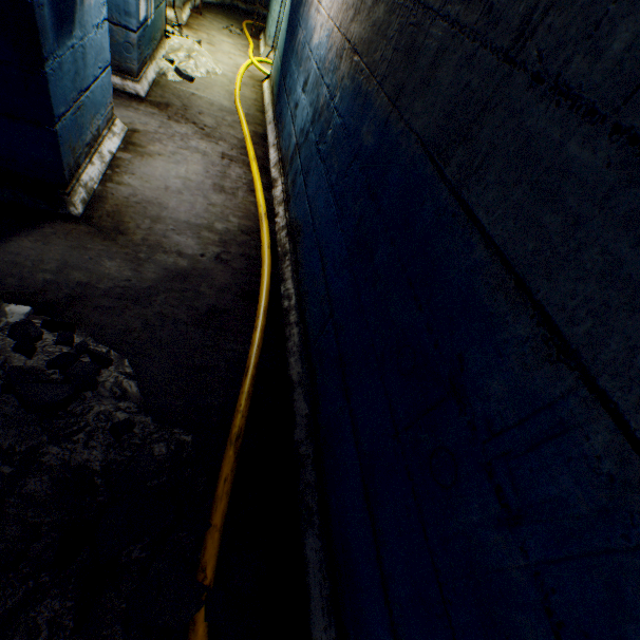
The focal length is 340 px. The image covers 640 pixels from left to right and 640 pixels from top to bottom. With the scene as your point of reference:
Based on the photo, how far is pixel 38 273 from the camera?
217cm

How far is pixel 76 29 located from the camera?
7.48ft

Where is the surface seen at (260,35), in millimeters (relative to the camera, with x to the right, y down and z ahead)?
(-1471, -7069, 8379)

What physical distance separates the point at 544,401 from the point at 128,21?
513 cm

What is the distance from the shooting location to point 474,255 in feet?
3.25

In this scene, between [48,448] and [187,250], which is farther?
[187,250]

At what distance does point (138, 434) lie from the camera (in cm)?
172

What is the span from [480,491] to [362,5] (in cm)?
273

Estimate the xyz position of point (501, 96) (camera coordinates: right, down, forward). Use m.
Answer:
(0.53, -0.65, 0.97)

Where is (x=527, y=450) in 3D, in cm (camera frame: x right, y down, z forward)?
(48, 30, 77)

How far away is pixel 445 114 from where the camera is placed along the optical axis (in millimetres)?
1202

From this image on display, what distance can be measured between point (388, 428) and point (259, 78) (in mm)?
7103

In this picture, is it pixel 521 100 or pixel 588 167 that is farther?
pixel 521 100

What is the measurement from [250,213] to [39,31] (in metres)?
1.83

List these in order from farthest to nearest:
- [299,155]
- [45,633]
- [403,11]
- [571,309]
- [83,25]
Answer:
[299,155]
[83,25]
[403,11]
[45,633]
[571,309]

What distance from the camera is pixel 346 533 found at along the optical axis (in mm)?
1487

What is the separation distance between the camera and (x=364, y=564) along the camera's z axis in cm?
133

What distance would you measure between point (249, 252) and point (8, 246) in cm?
161

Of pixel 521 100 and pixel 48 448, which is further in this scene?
pixel 48 448

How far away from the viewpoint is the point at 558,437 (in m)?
0.71

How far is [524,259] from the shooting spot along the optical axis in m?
0.83

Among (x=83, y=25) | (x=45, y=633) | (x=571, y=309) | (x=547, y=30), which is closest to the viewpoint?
(x=571, y=309)

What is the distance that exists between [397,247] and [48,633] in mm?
1864
